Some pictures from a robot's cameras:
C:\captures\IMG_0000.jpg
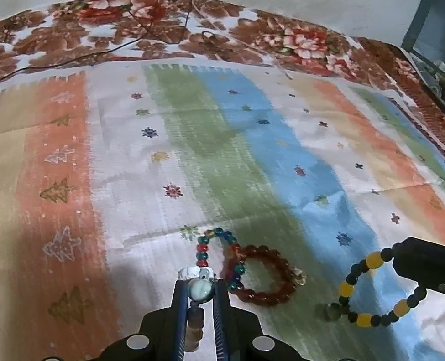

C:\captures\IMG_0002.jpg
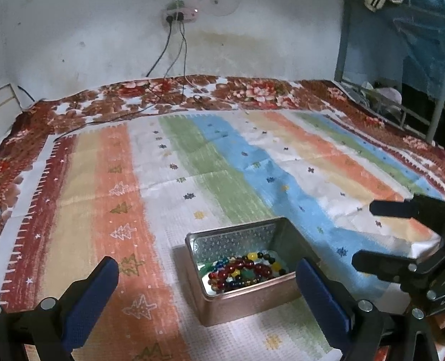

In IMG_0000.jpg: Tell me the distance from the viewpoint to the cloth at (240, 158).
about 39.6 cm
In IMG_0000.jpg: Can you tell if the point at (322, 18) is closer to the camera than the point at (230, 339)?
no
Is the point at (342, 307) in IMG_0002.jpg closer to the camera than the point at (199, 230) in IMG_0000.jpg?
yes
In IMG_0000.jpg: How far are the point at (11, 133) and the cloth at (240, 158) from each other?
about 34.9 cm
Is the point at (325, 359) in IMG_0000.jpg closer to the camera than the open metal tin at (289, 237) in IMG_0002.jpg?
yes
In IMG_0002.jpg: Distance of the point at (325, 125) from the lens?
about 92.7 cm
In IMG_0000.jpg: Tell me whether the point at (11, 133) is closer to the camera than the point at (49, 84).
yes
